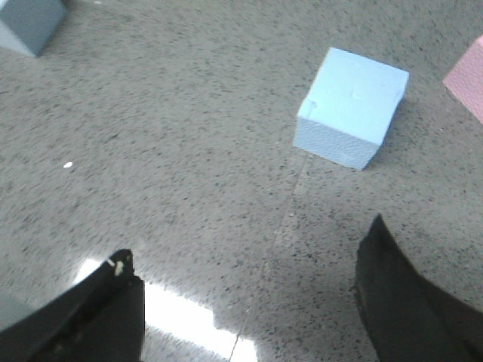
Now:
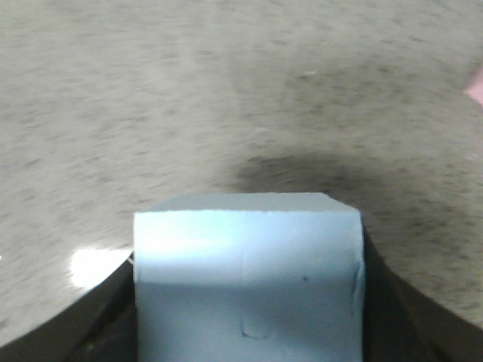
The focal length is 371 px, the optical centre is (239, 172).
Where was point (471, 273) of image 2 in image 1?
[417, 182]
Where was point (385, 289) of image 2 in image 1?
on the gripper
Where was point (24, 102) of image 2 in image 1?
[177, 24]
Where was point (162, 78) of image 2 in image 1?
[259, 30]
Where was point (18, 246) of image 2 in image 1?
[146, 95]
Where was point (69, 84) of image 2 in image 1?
[205, 21]
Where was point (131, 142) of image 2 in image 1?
[230, 59]
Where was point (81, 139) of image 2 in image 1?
[202, 50]
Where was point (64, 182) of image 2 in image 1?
[184, 69]
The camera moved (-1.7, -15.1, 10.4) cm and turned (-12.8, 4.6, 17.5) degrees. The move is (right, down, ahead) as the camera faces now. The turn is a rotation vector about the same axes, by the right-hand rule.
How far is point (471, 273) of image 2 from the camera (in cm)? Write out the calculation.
In image 1: (417, 182)
Lens distortion: small
Corrected for the turn = (417, 182) rotated by (12.8, -4.6, -17.5) degrees = (370, 50)
Shift in y = 50 - 273 = -223 px
Pixels from centre = 50 - 172 = -122 px
Depth = (focal length * move down - pixels from centre * move ahead) / shift = (371 * (-15.1) - (-122) * 10.4) / (-223) = (-5602.1 - (-1268.8)) / (-223) = -4333.3 / (-223) = 19.4 cm
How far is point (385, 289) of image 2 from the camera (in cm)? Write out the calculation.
In image 1: it moves with the camera, so can't triangulate
Estimated depth ~ 8.5 cm
